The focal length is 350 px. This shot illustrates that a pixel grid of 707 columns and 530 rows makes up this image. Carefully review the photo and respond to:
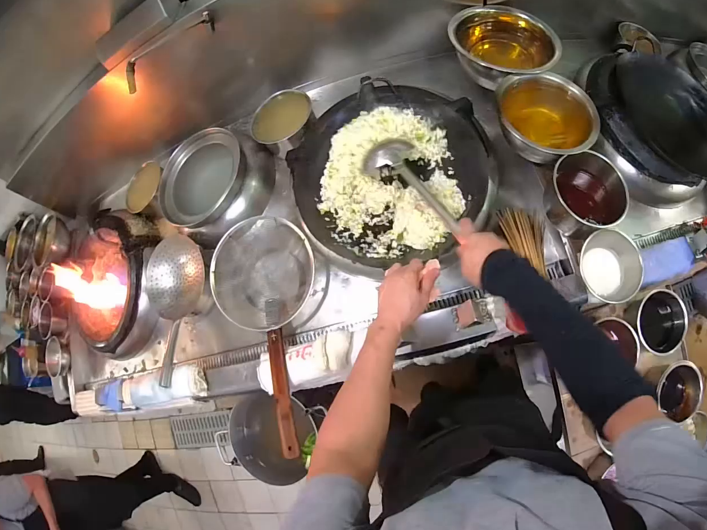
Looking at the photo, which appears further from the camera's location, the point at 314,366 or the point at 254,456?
the point at 254,456

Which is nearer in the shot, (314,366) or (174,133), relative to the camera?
(314,366)

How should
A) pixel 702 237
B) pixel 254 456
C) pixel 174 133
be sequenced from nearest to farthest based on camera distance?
pixel 702 237
pixel 254 456
pixel 174 133

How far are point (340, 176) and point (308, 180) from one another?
0.259 ft

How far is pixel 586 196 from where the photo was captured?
71.4 cm

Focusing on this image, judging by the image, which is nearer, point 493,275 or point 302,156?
point 493,275

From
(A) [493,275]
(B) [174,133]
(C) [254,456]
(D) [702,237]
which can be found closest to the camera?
(A) [493,275]

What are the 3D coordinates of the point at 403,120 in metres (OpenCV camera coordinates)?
(0.114, -0.357, 0.806)

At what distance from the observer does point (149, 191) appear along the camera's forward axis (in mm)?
1034

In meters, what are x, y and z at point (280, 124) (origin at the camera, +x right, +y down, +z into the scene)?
(-0.223, -0.410, 0.956)

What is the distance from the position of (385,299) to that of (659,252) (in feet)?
2.462

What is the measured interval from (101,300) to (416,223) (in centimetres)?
104.2

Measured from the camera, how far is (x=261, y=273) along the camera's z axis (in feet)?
3.143

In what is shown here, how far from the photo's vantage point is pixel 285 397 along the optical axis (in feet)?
2.384

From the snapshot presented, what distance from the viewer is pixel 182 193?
101.2 cm

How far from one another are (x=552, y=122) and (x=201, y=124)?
4.240 feet

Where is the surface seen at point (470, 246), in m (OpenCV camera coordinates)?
(0.184, -0.031, 0.530)

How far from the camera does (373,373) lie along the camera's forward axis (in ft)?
1.662

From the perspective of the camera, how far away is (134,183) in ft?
3.417

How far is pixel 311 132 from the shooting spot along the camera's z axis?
32.92 inches

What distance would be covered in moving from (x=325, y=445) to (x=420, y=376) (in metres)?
1.236

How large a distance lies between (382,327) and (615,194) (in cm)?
63.1

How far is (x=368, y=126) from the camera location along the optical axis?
2.676ft
